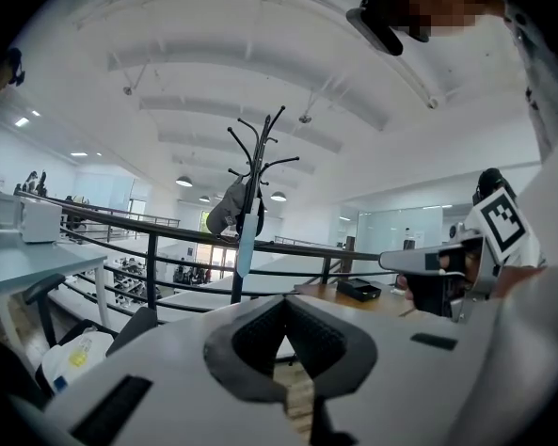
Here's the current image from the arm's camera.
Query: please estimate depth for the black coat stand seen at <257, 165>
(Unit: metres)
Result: 0.68 metres
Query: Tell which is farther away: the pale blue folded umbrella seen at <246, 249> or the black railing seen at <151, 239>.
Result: the black railing
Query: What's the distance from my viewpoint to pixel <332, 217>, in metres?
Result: 4.28 metres
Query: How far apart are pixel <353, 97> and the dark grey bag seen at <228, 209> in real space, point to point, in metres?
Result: 3.11 metres
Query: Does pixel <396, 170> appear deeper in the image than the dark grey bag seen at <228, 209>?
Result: yes
